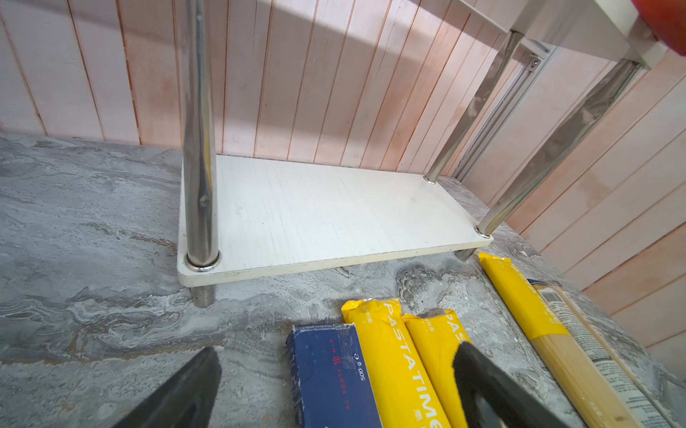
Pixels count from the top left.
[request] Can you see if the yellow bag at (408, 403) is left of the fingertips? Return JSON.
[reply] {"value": false}
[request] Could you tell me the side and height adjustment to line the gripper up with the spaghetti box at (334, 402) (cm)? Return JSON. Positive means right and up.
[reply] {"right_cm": 0.0, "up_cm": -12.9}
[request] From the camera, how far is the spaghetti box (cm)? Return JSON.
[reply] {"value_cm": 20.0}
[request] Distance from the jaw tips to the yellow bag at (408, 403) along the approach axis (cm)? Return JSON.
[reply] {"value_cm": 7.0}
